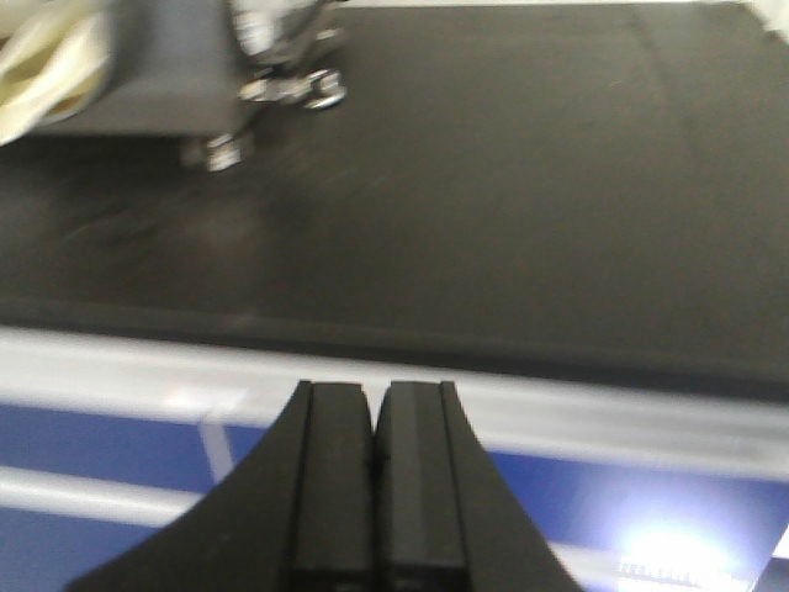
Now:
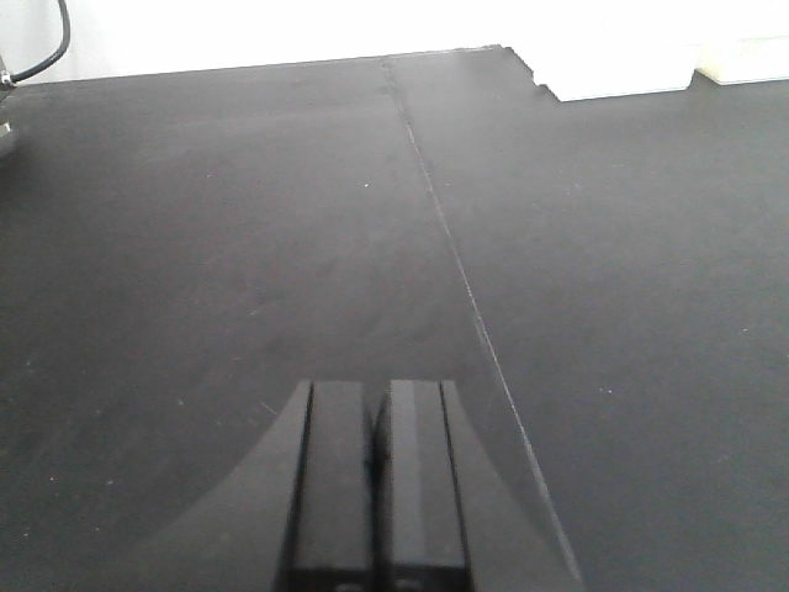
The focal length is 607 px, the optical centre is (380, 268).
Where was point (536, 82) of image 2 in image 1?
[765, 29]
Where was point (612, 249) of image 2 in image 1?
out of view
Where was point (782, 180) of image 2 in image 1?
out of view
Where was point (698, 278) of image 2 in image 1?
out of view
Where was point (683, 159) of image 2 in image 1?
out of view
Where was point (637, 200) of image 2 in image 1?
out of view
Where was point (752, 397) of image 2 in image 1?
out of view
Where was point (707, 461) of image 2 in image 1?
out of view
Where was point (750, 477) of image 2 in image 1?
out of view
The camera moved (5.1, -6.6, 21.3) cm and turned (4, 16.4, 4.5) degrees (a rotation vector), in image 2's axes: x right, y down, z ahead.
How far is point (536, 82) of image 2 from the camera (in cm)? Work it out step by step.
Match in image 1: (765, 29)
Lens distortion: small
With the camera's turn undone = (765, 29) rotated by (-4, -16.4, -4.5) degrees = (533, 83)
Parallax in x = 533 - 536 = -3 px, too small to triangulate
Depth ≈ 65.6 cm
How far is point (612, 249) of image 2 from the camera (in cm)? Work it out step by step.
Match in image 1: out of view, so can't triangulate
Depth ≈ 39.4 cm
